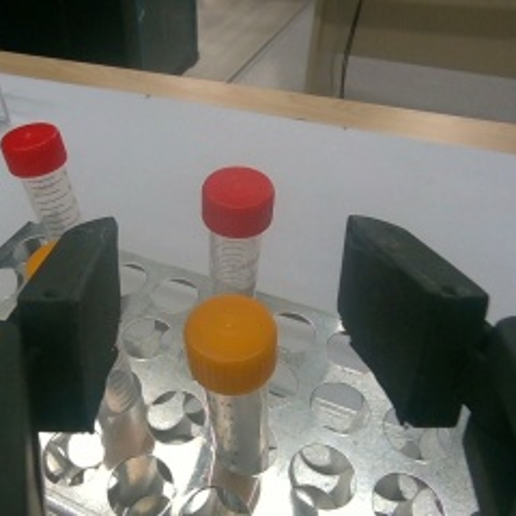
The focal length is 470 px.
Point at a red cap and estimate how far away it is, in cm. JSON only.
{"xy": [237, 192], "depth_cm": 13.2}
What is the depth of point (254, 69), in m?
2.279
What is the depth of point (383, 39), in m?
1.384
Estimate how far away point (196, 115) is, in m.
0.455
